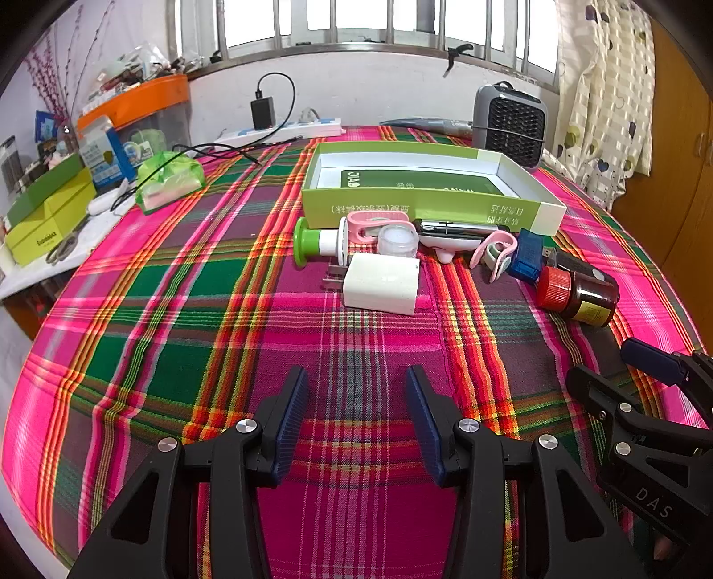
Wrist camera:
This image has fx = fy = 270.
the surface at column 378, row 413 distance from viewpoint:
0.11m
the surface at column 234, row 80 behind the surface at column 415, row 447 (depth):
0.36m
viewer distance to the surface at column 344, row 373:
0.13m
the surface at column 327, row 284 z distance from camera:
0.17m
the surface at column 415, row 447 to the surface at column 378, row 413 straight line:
0.02m
